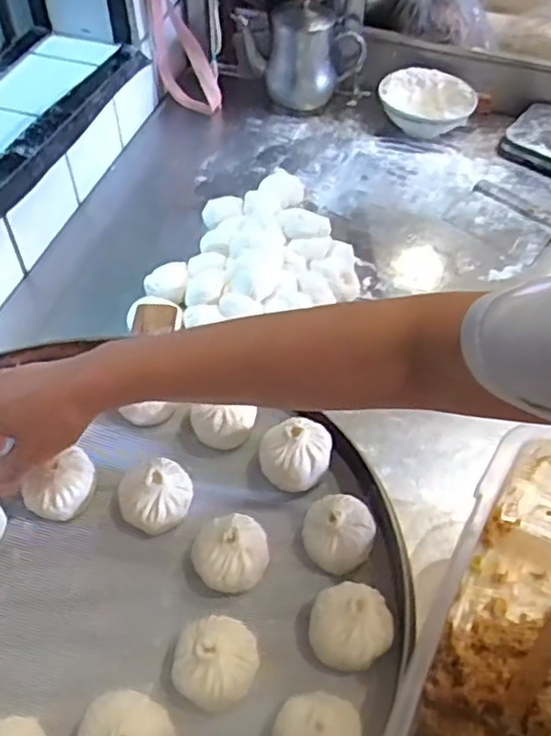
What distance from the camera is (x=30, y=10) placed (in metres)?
1.04

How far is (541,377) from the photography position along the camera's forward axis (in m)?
0.32

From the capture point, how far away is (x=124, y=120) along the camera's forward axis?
1.02 meters

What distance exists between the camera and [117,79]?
0.95 meters

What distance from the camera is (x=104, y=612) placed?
521mm

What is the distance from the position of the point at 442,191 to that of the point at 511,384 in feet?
2.35

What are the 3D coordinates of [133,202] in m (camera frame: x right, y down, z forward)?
(-0.208, -0.243, 0.976)

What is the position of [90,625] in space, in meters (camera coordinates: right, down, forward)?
(-0.144, 0.200, 0.513)

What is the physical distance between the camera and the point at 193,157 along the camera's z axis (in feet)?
3.39

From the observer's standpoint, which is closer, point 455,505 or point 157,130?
point 455,505

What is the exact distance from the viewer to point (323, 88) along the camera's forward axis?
109.4cm

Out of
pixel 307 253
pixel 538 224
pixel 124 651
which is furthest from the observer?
pixel 538 224

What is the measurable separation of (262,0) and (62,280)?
63.0 cm

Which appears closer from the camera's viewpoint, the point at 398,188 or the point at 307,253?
the point at 307,253

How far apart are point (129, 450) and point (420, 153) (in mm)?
715

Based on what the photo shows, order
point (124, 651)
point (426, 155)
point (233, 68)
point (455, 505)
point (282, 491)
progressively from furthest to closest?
point (233, 68), point (426, 155), point (455, 505), point (282, 491), point (124, 651)

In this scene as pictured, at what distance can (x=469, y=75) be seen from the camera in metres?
1.09

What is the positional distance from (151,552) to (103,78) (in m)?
0.71

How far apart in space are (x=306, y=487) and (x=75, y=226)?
0.56m

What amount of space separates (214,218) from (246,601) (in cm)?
55.2

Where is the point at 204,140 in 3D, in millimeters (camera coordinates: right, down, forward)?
(-114, -368, 1076)

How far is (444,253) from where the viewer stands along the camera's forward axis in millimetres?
902
